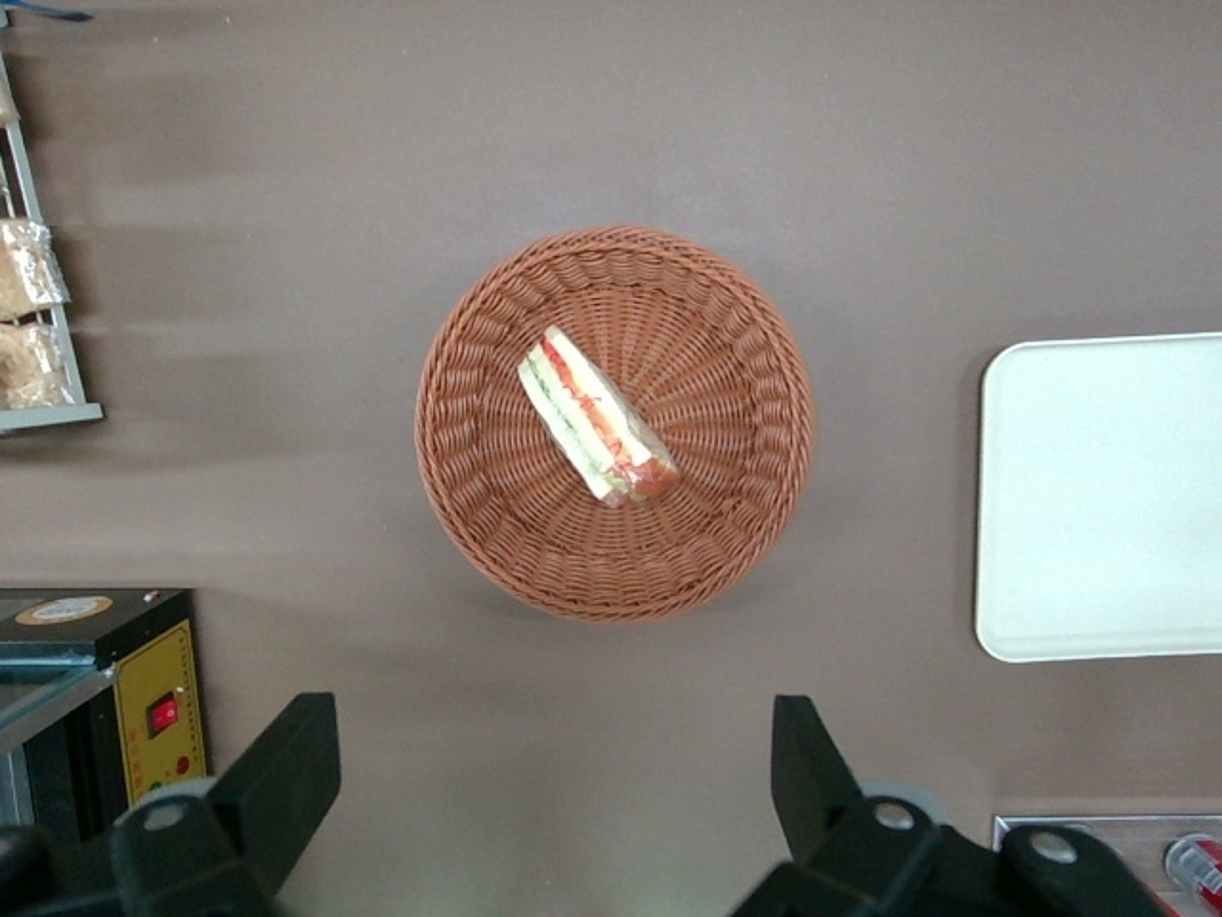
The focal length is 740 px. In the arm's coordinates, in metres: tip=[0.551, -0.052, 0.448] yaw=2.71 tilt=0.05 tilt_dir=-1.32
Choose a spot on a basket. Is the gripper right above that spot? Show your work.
Basket: pixel (724, 516)
Where the gripper would land: (609, 485)
Offset right in the image ≈ 0.088 m
Offset up in the image ≈ -0.042 m
Image right, in the arm's axes = (cos(yaw), sin(yaw)) = (cos(2.71), sin(2.71)) = (-0.908, 0.418)
Image up, in the arm's axes = (-sin(yaw), cos(yaw)) = (-0.418, -0.908)
Move = offset right * image right + offset up * image up = 0.088 * (-0.908, 0.418) + (-0.042) * (-0.418, -0.908) = (-0.062, 0.075) m
New position = tip + move = (0.551, -0.052) + (-0.062, 0.075) = (0.489, 0.023) m
Distance to move = sqrt((-0.062)^2 + 0.075^2) = 0.097 m
Lined up (within 0.02 m)? 0.097 >= 0.02, so no
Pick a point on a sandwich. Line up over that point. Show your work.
Sandwich: pixel (596, 419)
Where the gripper would land: (609, 485)
Offset right in the image ≈ -0.009 m
Offset up in the image ≈ 0.041 m
Image right, in the arm's axes = (cos(yaw), sin(yaw)) = (cos(2.71), sin(2.71)) = (-0.908, 0.418)
Image up, in the arm's axes = (-sin(yaw), cos(yaw)) = (-0.418, -0.908)
Move = offset right * image right + offset up * image up = -0.009 * (-0.908, 0.418) + 0.041 * (-0.418, -0.908) = (-0.009, -0.041) m
New position = tip + move = (0.551, -0.052) + (-0.009, -0.041) = (0.542, -0.093) m
Distance to move = sqrt((-0.009)^2 + (-0.041)^2) = 0.042 m
Lined up before moving (within 0.02 m)? 0.042 >= 0.02, so no
